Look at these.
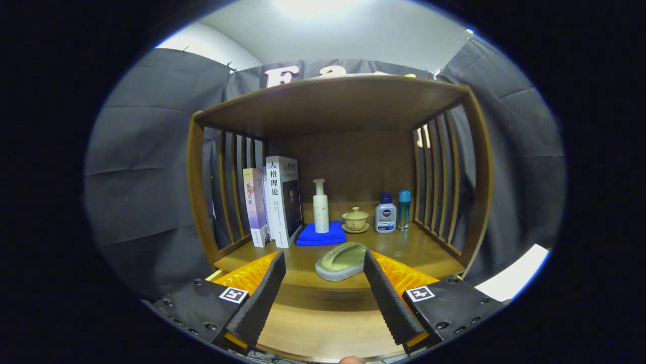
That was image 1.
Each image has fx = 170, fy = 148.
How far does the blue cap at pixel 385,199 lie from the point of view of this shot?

The blue cap at pixel 385,199 sits about 455 mm away.

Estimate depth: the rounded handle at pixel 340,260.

About 277 mm.

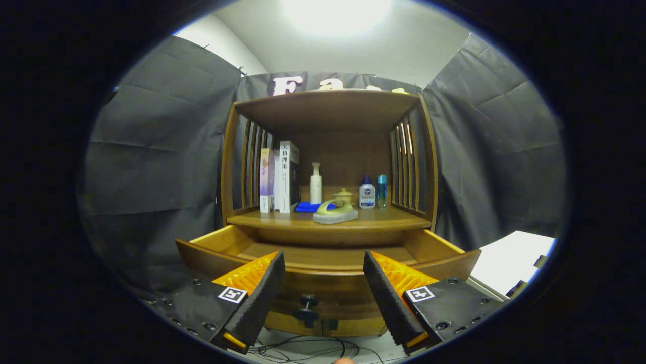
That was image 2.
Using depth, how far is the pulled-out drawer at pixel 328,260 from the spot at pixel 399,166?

About 447 mm.

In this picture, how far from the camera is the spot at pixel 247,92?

1085 mm from the camera.

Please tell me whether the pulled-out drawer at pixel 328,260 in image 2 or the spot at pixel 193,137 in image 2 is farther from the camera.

That would be the spot at pixel 193,137 in image 2.

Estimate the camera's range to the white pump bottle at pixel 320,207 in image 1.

465 mm, roughly.

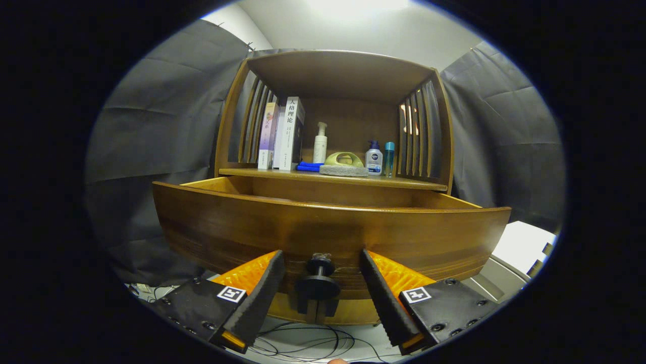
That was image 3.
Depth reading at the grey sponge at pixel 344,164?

Around 352 mm.

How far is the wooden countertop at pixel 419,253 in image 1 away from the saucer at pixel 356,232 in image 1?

That's roughly 205 mm.

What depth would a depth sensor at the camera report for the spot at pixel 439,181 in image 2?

I'd estimate 976 mm.

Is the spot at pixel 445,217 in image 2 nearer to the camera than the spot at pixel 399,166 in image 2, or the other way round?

The spot at pixel 399,166 in image 2, by the look of it.

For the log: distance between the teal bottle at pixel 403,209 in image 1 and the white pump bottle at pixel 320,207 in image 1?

My estimate is 246 mm.

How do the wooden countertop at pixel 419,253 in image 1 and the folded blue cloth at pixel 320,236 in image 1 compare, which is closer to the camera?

The closer one is the wooden countertop.

